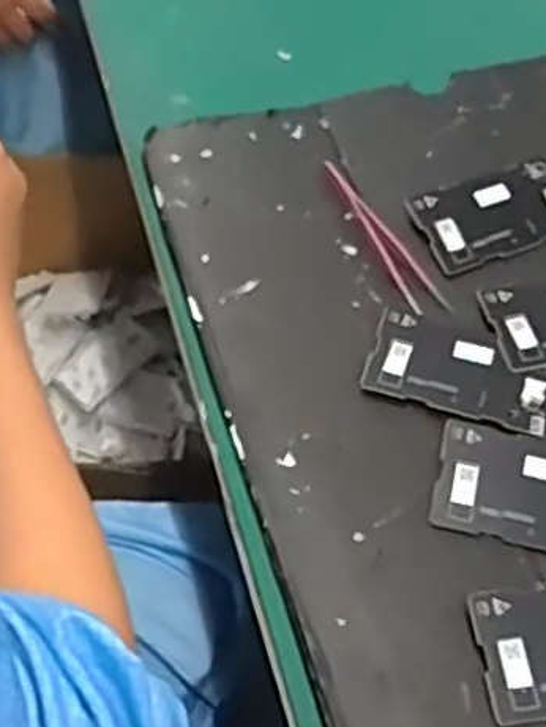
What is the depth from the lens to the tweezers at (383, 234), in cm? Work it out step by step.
Opposite edges: (330, 161), (441, 306)
True size across the view ~ 10.9 cm
Apparent size = sqrt((441 - 330)**2 + (306 - 161)**2) = 183 px
Focal length ~ 900 px
Distance from the camera = focal length * true size / apparent size = 900 * 10.9 / 183 = 53.6 cm
